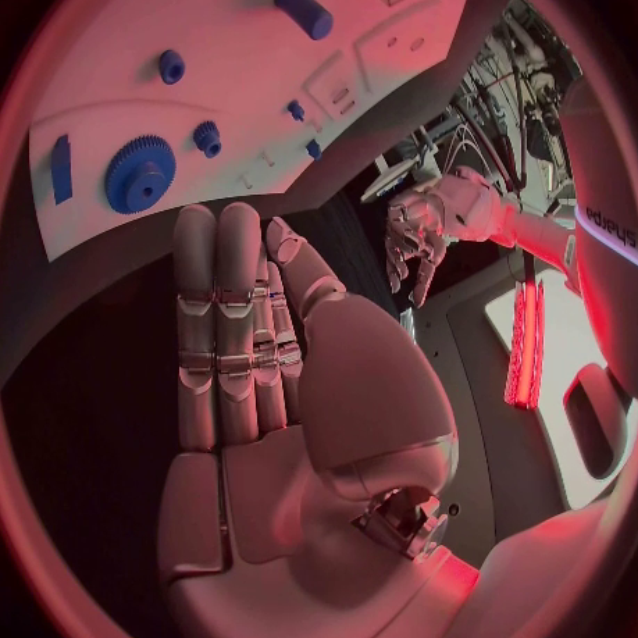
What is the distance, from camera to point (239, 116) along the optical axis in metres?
0.125

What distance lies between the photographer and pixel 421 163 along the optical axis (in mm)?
1235

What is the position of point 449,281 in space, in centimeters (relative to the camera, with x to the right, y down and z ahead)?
(216.0, -48.6, 263.9)

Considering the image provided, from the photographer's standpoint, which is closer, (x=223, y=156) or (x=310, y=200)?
(x=223, y=156)

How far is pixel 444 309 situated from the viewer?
2.396 meters

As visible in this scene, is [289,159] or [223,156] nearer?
[223,156]

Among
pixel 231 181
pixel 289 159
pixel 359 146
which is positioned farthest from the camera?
pixel 359 146

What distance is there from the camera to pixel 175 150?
0.106m

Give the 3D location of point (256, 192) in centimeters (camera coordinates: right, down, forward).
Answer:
(-11.0, -17.9, 29.1)

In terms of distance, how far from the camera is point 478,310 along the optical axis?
198.0 centimetres

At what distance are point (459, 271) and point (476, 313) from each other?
85.3 cm

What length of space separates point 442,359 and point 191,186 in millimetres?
2372

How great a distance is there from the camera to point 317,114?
0.194 meters

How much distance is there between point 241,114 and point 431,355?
2.393 m

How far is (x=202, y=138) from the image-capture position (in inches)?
4.22

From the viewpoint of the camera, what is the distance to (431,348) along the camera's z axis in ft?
6.783

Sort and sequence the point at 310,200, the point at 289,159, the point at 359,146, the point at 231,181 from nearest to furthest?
the point at 231,181 < the point at 289,159 < the point at 359,146 < the point at 310,200

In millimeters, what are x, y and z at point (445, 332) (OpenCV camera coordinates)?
(1630, 151, 2099)

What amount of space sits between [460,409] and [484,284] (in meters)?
1.835

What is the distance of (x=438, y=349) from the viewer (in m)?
1.997

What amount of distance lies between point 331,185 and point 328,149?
0.984 ft

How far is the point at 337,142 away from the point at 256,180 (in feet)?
0.601
